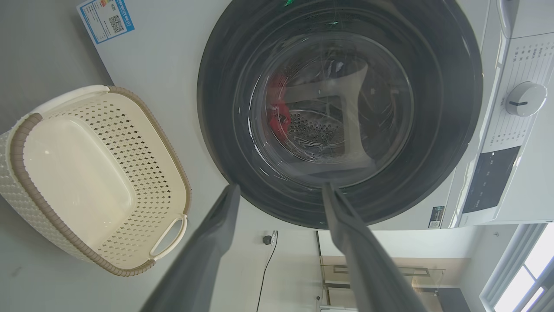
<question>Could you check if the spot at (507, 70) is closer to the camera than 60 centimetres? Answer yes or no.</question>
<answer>Yes.</answer>
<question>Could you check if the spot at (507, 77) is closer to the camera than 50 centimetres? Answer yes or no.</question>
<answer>Yes.</answer>
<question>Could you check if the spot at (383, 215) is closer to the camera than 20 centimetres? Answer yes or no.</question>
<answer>No.</answer>
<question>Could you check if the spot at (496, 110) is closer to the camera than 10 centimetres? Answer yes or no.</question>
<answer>No.</answer>
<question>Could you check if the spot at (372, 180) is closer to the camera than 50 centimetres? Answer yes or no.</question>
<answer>Yes.</answer>
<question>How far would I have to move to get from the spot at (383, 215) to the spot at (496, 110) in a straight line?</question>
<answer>Taking depth into account, the spot at (383, 215) and the spot at (496, 110) are 25.1 centimetres apart.</answer>
